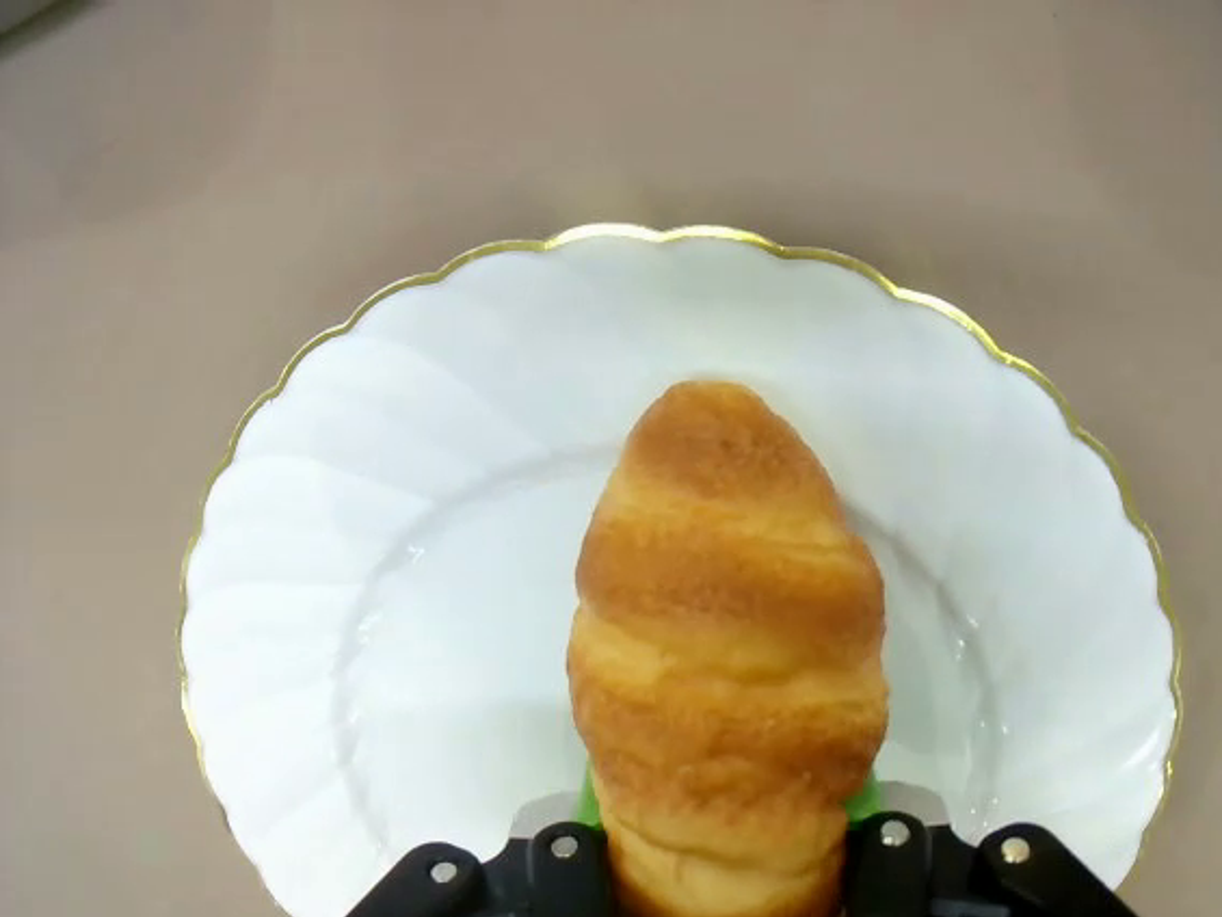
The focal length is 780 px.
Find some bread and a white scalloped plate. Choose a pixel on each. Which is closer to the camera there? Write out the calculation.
Bread: at (732, 647), depth ≈ 10.3 cm
White scalloped plate: at (390, 582), depth ≈ 14.4 cm
Comparison: 10.3 < 14.4
Closer: bread
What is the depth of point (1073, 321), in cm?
13.0
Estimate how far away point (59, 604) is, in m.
0.17
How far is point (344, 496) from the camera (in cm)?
13.9
